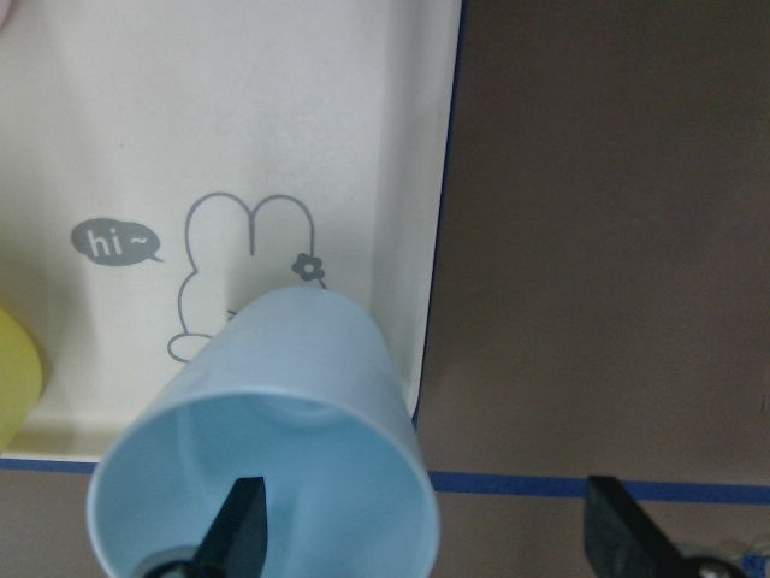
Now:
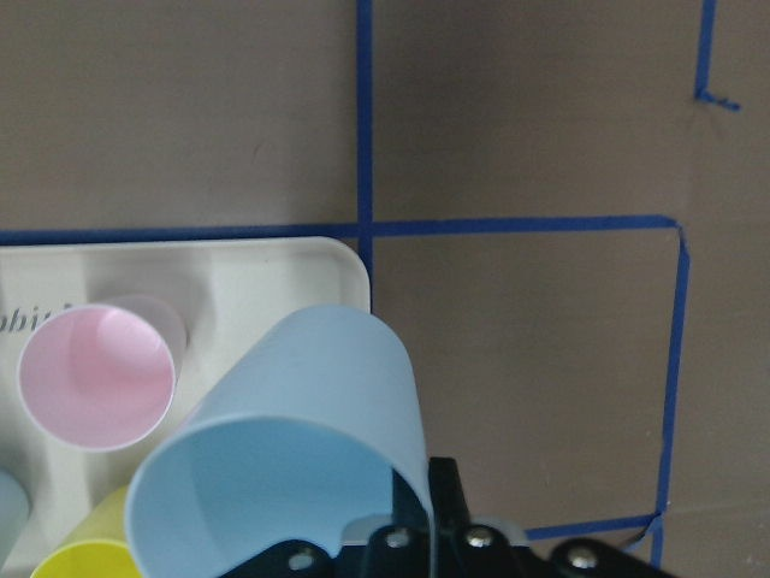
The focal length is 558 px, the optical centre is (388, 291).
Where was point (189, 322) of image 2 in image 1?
out of view
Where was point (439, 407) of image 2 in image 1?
[586, 230]
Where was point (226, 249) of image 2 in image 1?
out of view
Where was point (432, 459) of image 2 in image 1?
on the gripper
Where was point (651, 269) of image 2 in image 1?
out of view
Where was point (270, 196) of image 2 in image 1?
out of view
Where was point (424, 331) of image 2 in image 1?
[589, 39]
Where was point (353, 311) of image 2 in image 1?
moved
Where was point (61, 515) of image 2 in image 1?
out of view
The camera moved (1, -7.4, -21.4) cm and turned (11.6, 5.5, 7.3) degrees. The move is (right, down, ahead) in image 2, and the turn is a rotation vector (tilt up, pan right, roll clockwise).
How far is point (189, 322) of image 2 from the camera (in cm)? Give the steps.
Same point in image 1: out of view, so can't triangulate
Depth by eye ~ 36.6 cm
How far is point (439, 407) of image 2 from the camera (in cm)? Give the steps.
Same point in image 1: (586, 230)
Lens distortion: small
Without the rotation = (586, 230) rotated by (-11.6, -5.5, -7.3) degrees = (525, 323)
Disparity in x = 525 - 439 = 86 px
Pixels from centre = 525 - 388 = 137 px
Depth = (focal length * move right - pixels from centre * move ahead) / disparity = (558 * 1 - 137 * (-21.4)) / 86 = (558 - (-2931.8)) / 86 = 3489.8 / 86 = 40.6 cm
